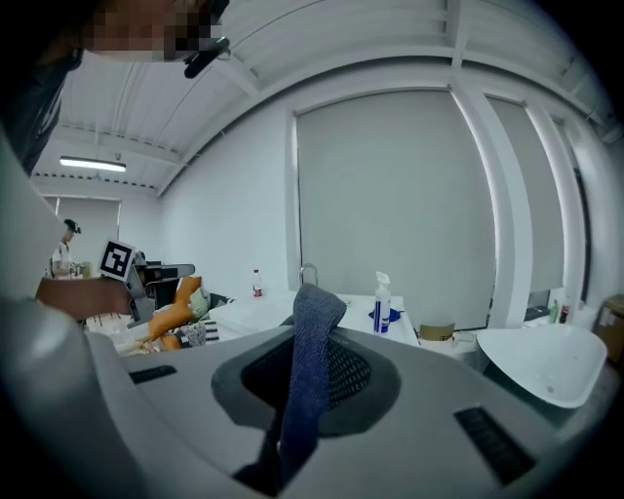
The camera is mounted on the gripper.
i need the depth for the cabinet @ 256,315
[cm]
The cabinet @ 256,315 sits about 70.7 centimeters away.
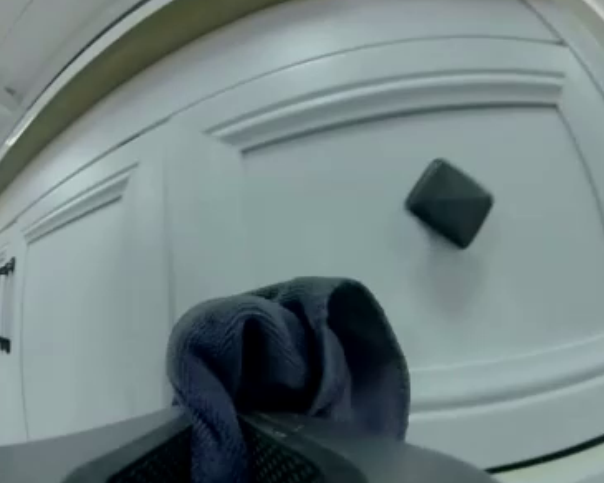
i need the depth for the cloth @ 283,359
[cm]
The cloth @ 283,359 sits about 9.3 centimeters away.
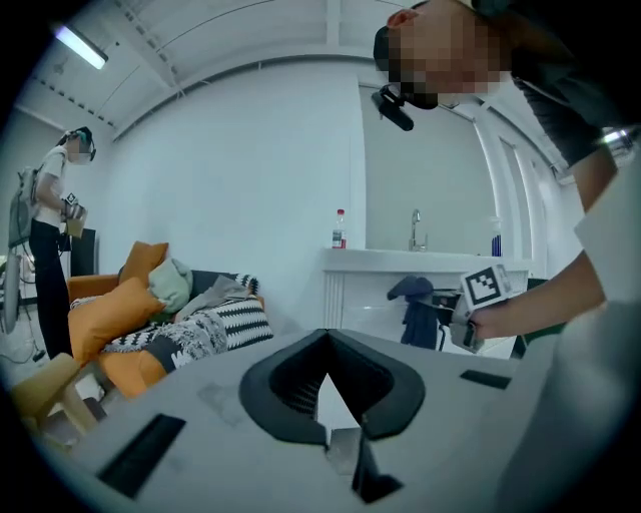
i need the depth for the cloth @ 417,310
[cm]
The cloth @ 417,310 sits about 31.0 centimeters away.
